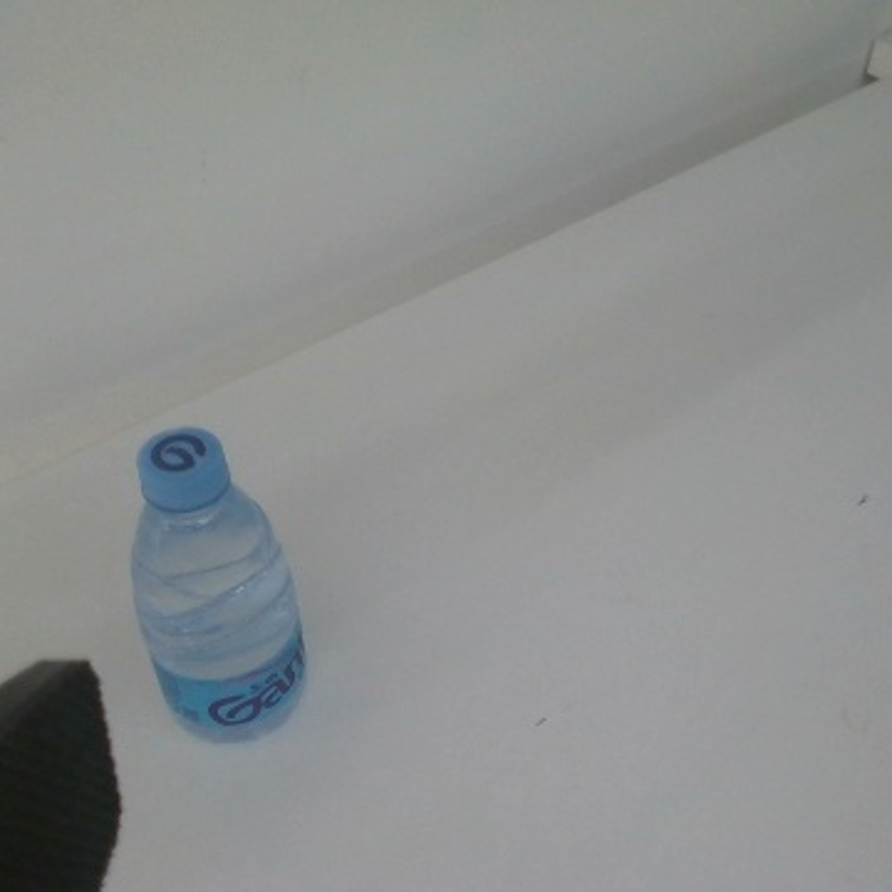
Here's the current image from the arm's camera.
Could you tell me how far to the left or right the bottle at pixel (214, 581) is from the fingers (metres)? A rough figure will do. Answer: Looks like 0.12 metres to the left.
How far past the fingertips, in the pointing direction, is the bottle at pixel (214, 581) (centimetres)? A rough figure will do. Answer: The bottle at pixel (214, 581): 29 centimetres.
